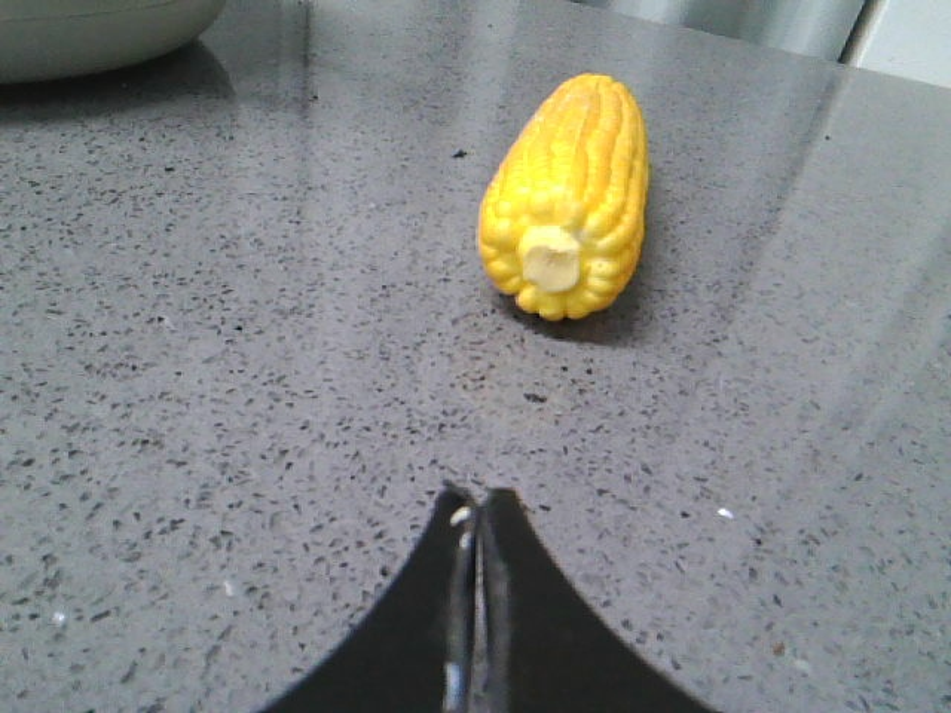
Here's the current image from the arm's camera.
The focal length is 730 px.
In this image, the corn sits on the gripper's right.
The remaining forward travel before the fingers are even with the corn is 11.3cm.
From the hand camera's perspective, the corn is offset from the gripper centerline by 3.7cm up.
